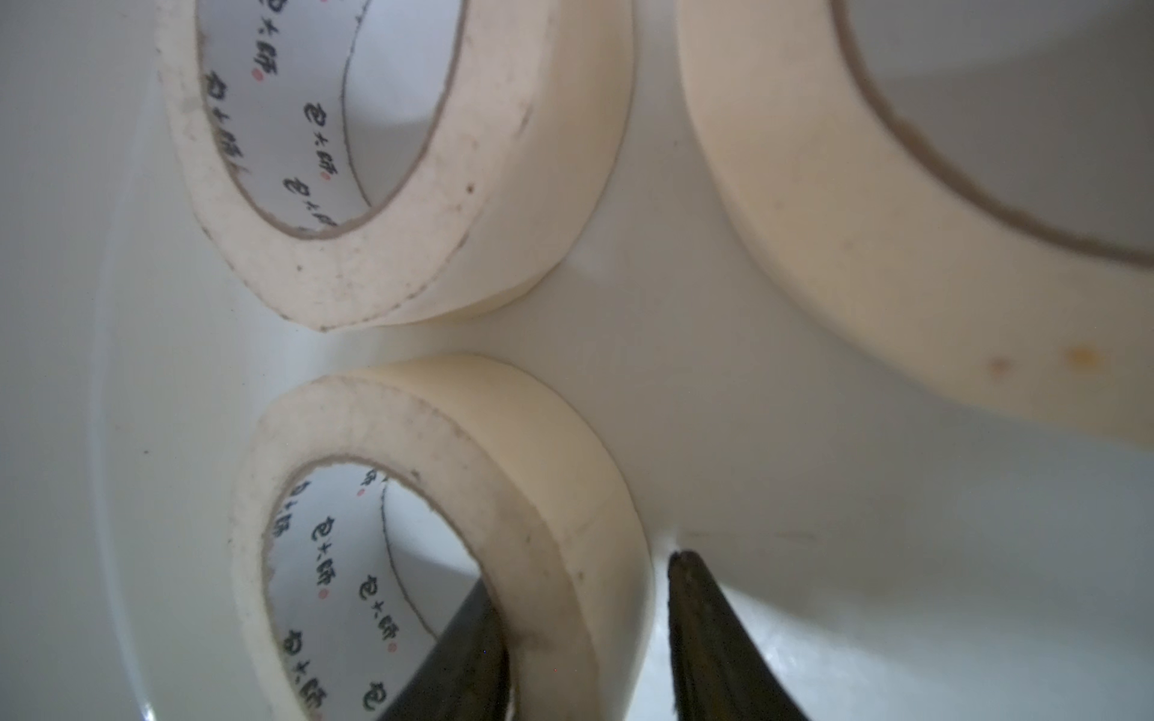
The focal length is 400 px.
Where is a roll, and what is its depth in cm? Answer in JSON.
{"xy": [366, 186], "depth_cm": 12.3}
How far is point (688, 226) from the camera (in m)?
0.095
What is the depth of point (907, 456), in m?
0.084
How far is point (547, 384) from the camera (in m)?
0.112
